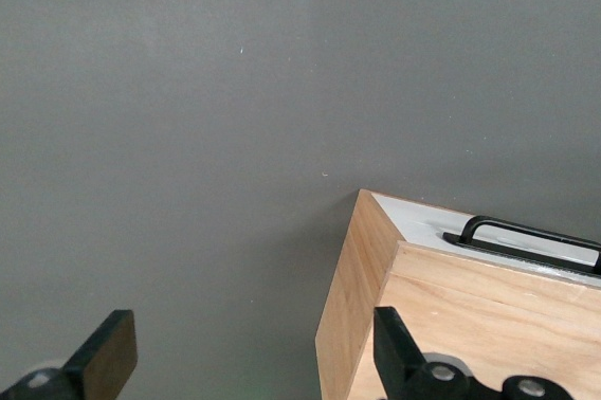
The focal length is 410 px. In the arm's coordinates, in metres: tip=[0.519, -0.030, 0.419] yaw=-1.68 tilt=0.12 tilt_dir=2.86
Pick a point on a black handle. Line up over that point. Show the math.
Black handle: at (582, 243)
Going straight down, the gripper lands at: (280, 161)
Gap right in the image ≈ 0.327 m
Gap up in the image ≈ -0.068 m
Image right, in the arm's axes = (cos(yaw), sin(yaw)) = (cos(-1.68), sin(-1.68)) = (-0.109, -0.994)
Image up, in the arm's axes = (-sin(yaw), cos(yaw)) = (0.994, -0.109)
Move = gap right × image right + gap up × image up = 0.327 × (-0.109, -0.994) + (-0.068) × (0.994, -0.109) = (-0.103, -0.318) m
New position = tip + move = (0.519, -0.030) + (-0.103, -0.318) = (0.416, -0.348) m
Length of the move = √((-0.103)² + (-0.318)²) = 0.334 m
Lined up to begin with (within 0.02 m)? 0.334 ≥ 0.02, so no
